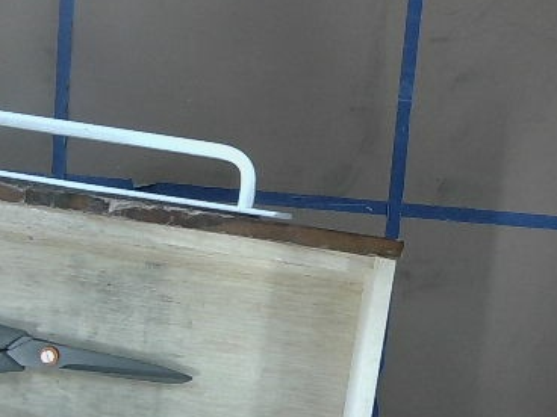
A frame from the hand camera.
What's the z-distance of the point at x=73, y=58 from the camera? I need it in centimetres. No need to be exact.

50cm

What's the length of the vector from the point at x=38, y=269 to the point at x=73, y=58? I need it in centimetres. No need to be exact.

18cm

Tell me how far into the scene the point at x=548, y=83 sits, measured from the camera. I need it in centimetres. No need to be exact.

48cm

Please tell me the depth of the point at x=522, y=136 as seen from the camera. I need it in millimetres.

488mm

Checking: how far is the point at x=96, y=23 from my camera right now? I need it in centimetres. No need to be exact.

50cm

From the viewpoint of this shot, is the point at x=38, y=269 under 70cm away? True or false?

true

